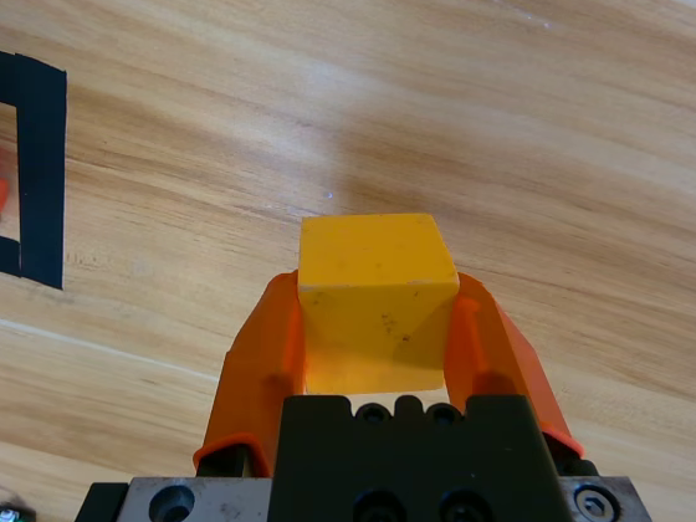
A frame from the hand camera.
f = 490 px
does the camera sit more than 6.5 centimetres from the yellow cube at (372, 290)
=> Yes
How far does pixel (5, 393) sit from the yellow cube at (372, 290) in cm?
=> 25.1 centimetres
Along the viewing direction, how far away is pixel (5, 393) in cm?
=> 26.7 centimetres
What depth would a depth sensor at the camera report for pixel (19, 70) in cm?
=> 18.8 centimetres
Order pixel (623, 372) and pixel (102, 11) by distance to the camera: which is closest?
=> Pixel (102, 11)
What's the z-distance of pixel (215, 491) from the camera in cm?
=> 7.8 centimetres
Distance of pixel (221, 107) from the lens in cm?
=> 18.9 centimetres
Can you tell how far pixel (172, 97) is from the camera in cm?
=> 18.9 centimetres
